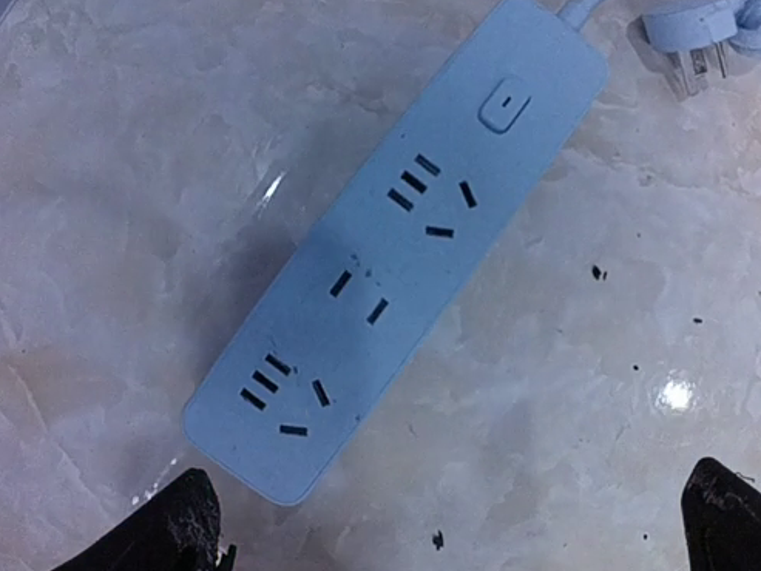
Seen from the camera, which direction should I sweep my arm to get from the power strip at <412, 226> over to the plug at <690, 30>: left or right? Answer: right
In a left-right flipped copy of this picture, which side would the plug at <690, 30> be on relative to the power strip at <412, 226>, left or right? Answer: left
